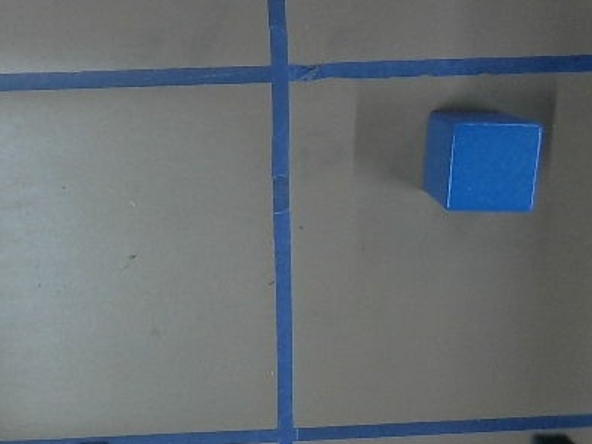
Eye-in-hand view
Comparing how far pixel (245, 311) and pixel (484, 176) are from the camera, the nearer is pixel (484, 176).
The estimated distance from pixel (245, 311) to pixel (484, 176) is 0.169 meters.
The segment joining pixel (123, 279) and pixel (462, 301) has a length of 0.217 meters.
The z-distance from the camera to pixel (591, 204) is 0.438 meters.
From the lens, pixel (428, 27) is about 0.401 meters away.
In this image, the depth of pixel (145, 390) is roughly 0.447 meters.
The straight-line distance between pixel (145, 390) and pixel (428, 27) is 0.288 meters.
